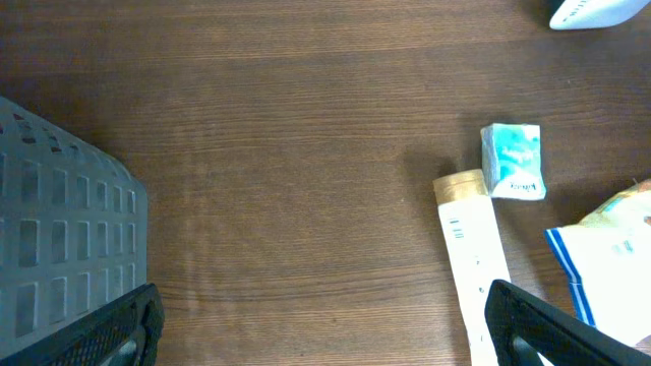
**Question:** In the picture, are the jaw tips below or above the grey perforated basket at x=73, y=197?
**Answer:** below

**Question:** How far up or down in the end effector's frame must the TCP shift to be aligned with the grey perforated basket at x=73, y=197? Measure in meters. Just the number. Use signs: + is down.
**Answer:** +0.034

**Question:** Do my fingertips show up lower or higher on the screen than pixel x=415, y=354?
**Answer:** higher

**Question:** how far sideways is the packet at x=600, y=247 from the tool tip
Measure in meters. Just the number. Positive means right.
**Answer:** +0.246

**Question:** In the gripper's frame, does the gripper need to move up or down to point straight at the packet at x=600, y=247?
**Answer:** down

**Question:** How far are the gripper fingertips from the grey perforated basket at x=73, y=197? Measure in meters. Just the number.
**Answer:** 0.215

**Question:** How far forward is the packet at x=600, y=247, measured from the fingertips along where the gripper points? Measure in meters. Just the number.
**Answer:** 0.168

